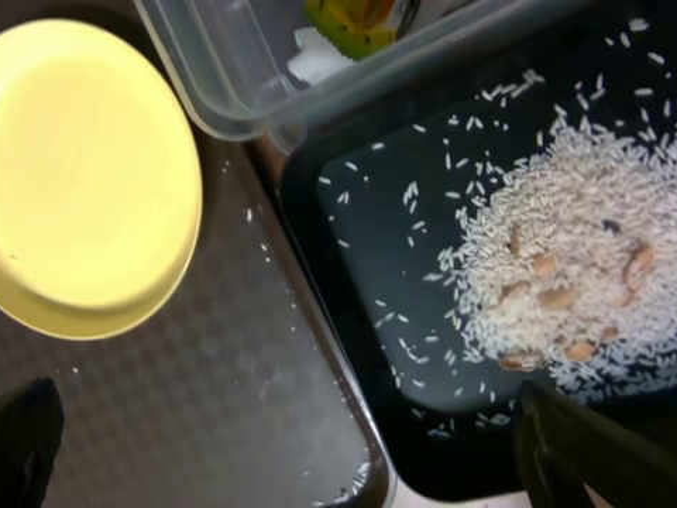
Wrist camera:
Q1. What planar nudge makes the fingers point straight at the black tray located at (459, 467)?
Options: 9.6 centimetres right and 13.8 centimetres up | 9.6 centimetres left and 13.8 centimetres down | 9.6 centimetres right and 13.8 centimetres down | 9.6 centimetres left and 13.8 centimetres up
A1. 9.6 centimetres right and 13.8 centimetres down

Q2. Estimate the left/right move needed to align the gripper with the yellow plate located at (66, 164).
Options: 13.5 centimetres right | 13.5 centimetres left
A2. 13.5 centimetres left

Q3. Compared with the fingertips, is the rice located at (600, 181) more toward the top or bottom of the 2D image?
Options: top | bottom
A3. top

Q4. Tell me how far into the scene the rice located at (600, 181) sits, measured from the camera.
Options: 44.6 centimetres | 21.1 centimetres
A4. 21.1 centimetres

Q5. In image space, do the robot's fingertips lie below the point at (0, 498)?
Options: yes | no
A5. no

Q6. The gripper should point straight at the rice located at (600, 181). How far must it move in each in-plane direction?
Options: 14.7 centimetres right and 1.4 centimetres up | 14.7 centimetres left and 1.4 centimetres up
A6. 14.7 centimetres right and 1.4 centimetres up

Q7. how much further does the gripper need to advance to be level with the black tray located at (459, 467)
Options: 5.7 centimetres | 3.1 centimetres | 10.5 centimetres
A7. 10.5 centimetres

